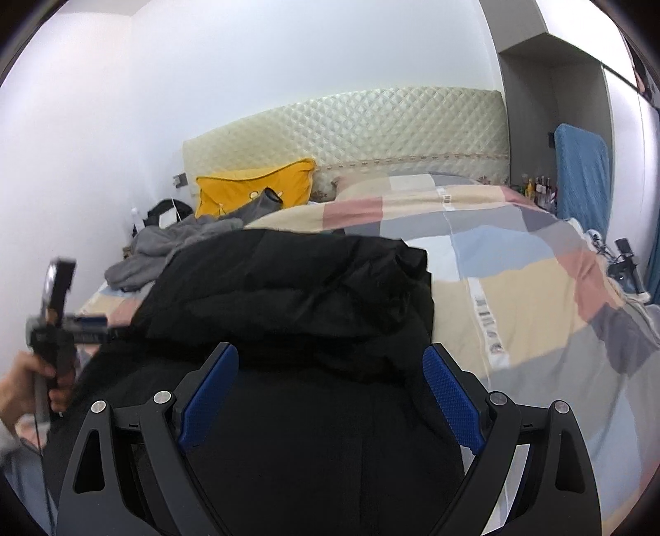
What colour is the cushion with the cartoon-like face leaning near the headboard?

Yellow

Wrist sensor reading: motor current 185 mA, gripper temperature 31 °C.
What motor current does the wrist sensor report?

185 mA

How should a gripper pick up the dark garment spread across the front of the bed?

Pinch a fold of the fabric gently and lift it slowly so it doesn't snag or drag the bedding.

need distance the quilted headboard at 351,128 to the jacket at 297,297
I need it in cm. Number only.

104.1

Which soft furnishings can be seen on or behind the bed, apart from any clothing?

A pillow, patterned bedding and a padded headboard

